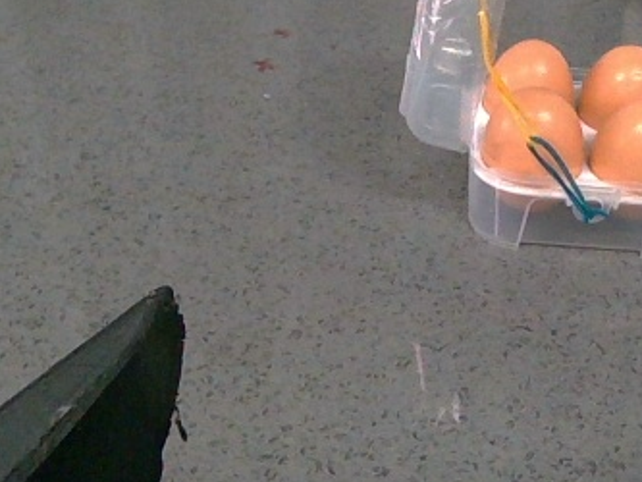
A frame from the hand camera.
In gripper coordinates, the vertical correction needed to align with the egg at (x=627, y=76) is 73 mm down.
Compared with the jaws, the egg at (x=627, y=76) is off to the right.
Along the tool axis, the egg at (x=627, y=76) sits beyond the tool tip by 240 mm.
